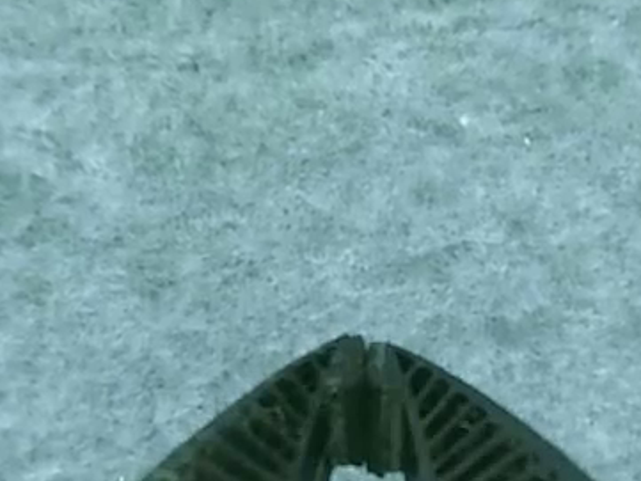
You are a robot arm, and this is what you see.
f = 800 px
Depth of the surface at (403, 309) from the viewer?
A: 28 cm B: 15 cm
B
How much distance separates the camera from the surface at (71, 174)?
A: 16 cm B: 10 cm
A
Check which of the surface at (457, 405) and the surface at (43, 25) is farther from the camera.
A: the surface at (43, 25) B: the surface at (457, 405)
A
